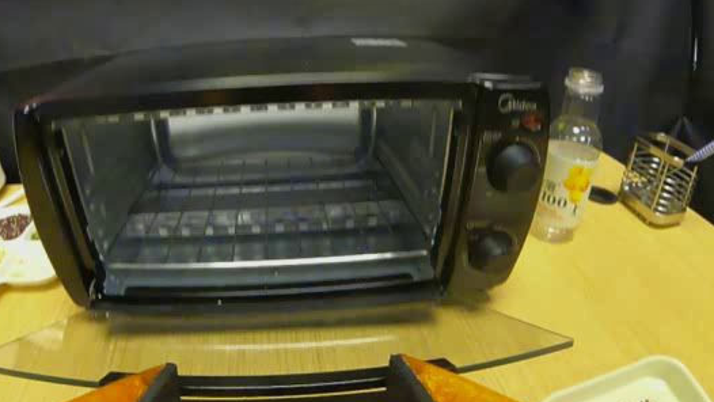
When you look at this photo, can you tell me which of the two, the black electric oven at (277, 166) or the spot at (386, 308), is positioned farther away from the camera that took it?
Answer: The black electric oven at (277, 166)
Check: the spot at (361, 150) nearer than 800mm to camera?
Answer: Yes
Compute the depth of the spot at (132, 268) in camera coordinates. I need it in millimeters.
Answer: 276mm
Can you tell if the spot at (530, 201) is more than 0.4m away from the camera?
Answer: No
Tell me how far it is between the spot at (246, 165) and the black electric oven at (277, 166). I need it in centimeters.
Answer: 3.2cm
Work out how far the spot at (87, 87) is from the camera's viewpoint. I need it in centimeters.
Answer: 20.4cm
